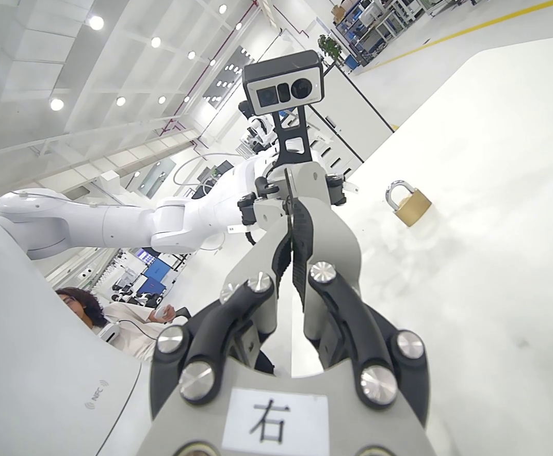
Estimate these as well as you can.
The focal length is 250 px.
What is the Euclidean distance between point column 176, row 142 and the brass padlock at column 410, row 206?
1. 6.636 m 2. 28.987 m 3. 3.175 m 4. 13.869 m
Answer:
1
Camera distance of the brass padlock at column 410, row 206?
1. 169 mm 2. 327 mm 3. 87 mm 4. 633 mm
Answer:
2
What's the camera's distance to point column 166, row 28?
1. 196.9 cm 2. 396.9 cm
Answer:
2
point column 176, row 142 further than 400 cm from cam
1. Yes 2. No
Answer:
1
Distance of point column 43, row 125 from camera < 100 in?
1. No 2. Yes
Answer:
1
